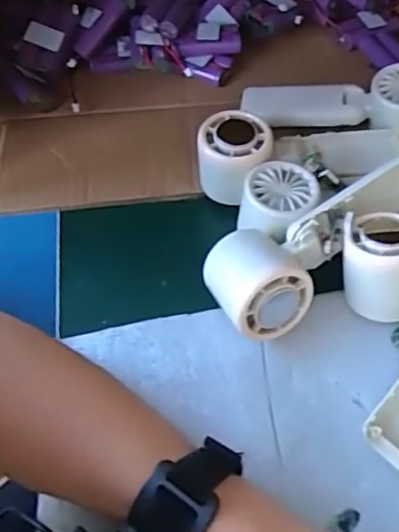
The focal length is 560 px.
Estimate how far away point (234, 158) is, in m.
0.416
